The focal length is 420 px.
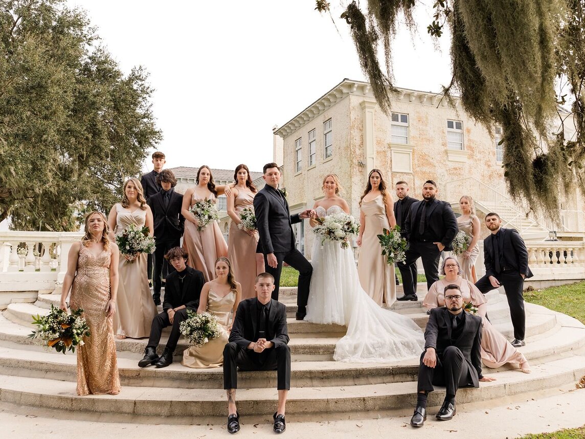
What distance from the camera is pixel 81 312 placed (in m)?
4.23

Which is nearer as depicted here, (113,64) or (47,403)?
(47,403)

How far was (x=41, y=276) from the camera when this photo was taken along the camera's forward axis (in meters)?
8.44

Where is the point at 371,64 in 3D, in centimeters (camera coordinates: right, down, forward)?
(77, -152, 409)

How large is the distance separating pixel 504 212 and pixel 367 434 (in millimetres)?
15445

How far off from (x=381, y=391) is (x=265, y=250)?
6.61 ft

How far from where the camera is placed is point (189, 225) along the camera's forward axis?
6.15 metres

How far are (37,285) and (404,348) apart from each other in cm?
733

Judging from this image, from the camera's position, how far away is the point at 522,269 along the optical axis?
18.4 ft

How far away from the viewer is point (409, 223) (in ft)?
21.2

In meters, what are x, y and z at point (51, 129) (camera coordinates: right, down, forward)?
(-7.17, -2.67, 12.42)

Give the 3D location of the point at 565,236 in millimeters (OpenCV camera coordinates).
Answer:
(10731, 653, 16490)

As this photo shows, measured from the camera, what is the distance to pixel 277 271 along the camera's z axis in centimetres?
521

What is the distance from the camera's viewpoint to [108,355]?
4.34 m

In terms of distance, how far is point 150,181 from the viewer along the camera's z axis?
6727mm

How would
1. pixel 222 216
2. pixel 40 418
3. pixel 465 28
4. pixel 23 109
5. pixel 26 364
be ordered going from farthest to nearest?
pixel 222 216, pixel 23 109, pixel 26 364, pixel 40 418, pixel 465 28

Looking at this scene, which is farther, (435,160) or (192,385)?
(435,160)

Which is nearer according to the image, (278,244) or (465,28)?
(465,28)

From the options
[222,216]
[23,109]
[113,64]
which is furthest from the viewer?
[222,216]

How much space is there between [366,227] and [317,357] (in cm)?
223

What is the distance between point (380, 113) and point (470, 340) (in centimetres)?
1424

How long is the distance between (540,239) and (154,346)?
15.6 metres

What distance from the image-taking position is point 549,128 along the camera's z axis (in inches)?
149
